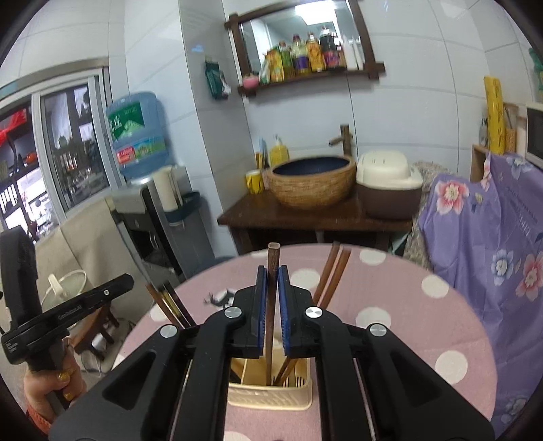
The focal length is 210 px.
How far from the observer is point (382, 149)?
3.009 feet

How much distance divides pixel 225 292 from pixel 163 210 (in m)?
0.521

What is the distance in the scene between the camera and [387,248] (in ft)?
2.242

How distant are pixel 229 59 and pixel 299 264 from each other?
111.9 cm

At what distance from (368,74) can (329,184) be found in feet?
2.020

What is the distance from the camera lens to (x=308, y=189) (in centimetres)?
72.3

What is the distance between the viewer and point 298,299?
92 millimetres

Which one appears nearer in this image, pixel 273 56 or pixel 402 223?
pixel 402 223

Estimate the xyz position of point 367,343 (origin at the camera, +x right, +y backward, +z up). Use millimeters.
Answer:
(36, -62, -46)

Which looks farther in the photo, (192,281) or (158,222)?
(158,222)

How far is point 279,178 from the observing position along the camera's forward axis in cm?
76.1

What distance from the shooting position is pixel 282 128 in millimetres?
1065

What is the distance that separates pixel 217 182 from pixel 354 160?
2.008 feet

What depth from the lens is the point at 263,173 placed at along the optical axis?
108.9cm

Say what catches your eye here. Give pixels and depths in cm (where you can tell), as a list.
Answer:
- cream slotted utensil holder [272, 389]: 14.5 cm
- woven basin [312, 179]: 70.1 cm
- rice cooker [386, 183]: 54.3 cm
- pink dotted cloth [390, 305]: 34.6 cm
- dark brown chopstick [272, 288]
- purple floral cloth [491, 237]

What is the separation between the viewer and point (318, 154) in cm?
106.4

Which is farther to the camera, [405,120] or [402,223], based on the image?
[405,120]

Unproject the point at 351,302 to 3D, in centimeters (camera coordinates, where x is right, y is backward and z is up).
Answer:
(16.3, -38.4, -17.2)
